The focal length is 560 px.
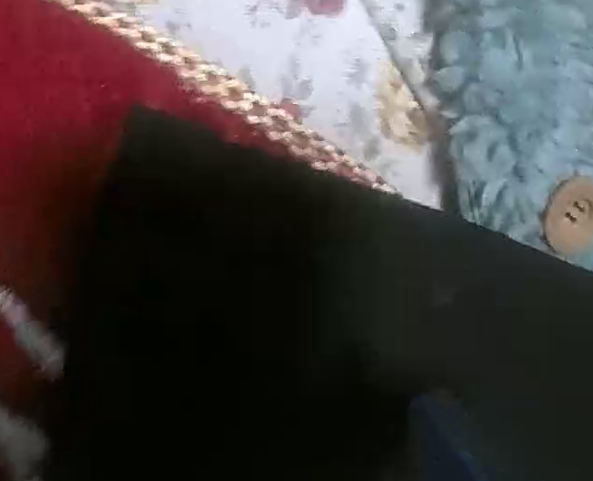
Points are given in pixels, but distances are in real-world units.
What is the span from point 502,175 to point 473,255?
1.29 inches

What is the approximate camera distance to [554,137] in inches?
6.09

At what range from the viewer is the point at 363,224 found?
13.6 centimetres

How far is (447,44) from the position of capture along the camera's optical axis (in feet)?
0.484

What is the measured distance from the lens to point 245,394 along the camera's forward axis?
130 mm

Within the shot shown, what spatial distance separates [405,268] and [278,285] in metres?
0.033

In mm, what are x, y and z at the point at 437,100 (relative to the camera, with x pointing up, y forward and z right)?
(40, 154, 42)

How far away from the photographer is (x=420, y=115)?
0.157 meters

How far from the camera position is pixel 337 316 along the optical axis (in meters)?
0.134

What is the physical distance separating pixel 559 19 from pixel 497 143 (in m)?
0.042

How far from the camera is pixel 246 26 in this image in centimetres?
16.0

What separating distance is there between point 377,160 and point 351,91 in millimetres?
22

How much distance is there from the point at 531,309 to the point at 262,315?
3.09 inches

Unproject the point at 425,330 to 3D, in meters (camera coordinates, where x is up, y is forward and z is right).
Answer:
(-0.023, 0.139, 0.034)

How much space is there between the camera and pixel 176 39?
16.2 cm

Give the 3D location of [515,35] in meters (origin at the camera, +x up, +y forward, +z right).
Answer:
(0.057, 0.144, 0.065)

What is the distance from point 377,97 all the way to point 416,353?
0.242 ft

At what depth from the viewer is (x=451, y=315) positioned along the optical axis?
141 millimetres
